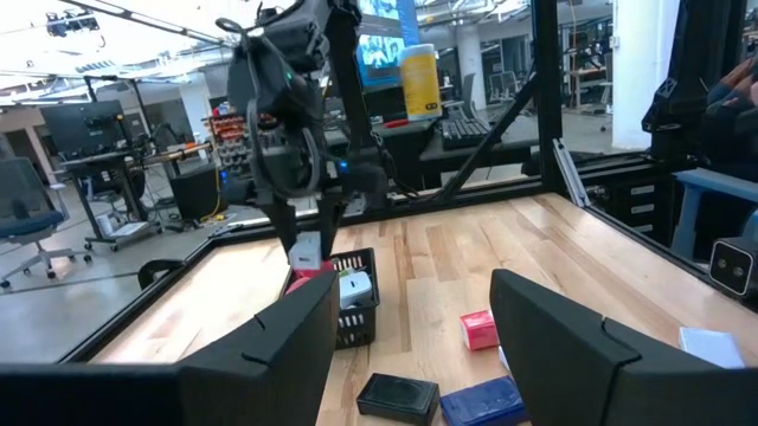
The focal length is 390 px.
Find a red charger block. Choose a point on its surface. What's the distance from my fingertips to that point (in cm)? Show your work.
Where the fingertips would meet: pixel (417, 283), depth ≈ 11.0 cm
Red charger block: pixel (477, 323), depth ≈ 36.5 cm
Forward = object depth - fingertip depth = 36.5 - 11.0 = 25.5 cm
Right of the fingertips ≈ 8.1 cm
Down from the fingertips ≈ 8.3 cm
Distance = sqrt(forward^2 + right^2 + down^2) = sqrt(25.5^2 + 8.1^2 + 8.3^2) = 28.0 cm
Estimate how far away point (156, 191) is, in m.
3.786
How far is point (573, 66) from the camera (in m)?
4.308
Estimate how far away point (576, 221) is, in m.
0.602
